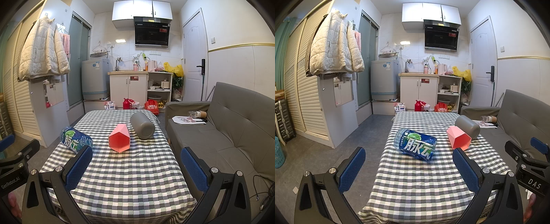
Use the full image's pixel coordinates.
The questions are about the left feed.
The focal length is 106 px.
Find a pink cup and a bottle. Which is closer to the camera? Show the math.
Pink cup: at (119, 140), depth ≈ 29.6 cm
Bottle: at (75, 140), depth ≈ 24.6 cm
Compare the depths: 24.6 < 29.6
Closer: bottle
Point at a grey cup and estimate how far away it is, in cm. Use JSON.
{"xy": [143, 126], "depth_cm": 34.8}
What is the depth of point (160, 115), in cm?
198.3
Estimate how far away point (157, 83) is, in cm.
211.3
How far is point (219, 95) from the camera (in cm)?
84.5
